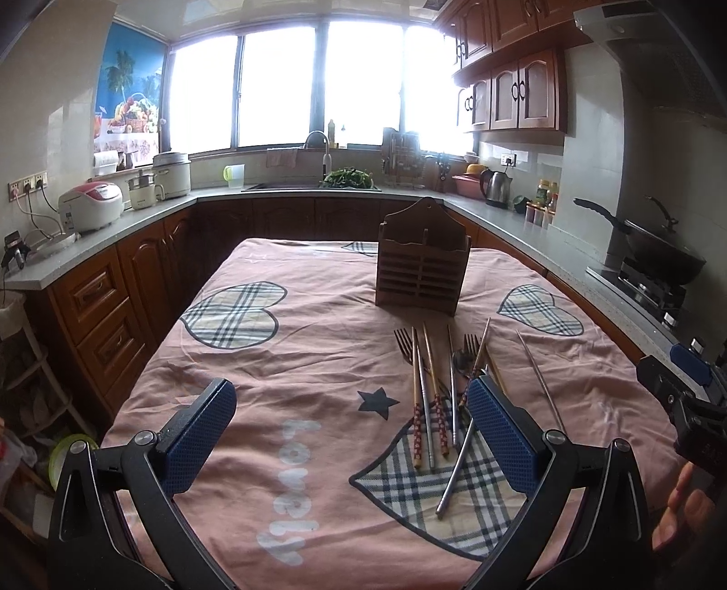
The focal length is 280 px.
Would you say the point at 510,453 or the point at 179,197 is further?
the point at 179,197

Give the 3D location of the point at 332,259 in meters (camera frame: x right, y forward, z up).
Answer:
(-0.040, 0.655, 0.091)

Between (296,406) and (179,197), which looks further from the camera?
(179,197)

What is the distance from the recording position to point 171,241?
46.89 inches

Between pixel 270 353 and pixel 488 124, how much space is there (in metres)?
1.705

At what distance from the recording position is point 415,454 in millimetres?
229

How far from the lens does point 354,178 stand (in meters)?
1.611

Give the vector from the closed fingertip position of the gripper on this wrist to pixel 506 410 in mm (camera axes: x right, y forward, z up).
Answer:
(53, -51, -3)

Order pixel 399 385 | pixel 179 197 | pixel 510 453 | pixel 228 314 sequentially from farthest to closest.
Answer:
1. pixel 179 197
2. pixel 228 314
3. pixel 399 385
4. pixel 510 453

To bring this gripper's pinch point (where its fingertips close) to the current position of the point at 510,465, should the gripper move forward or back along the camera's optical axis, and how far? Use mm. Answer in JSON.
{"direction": "back", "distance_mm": 65}

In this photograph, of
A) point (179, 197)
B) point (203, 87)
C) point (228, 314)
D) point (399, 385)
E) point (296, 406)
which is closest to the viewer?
point (296, 406)

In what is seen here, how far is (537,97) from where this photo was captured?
2.652 ft

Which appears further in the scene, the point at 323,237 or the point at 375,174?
the point at 375,174

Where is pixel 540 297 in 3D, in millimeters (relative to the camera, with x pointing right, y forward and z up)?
(415, 512, 0)

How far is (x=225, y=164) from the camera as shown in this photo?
1805 mm

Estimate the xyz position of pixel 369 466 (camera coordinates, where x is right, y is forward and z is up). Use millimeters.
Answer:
(18, 221, -153)

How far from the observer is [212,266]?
1.599 m

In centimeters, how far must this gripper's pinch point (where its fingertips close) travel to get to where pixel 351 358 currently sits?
22.5

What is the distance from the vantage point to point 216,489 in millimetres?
181

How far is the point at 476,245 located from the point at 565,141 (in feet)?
2.137

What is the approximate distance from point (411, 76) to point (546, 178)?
137.1 centimetres

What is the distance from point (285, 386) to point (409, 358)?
0.165 metres

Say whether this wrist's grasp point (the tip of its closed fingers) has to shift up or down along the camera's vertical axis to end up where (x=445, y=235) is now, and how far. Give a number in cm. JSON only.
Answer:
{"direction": "up", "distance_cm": 14.3}

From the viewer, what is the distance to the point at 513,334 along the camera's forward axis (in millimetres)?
408

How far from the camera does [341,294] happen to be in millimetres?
501

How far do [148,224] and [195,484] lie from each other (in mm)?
1215

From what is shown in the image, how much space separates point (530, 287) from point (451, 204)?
0.920 metres
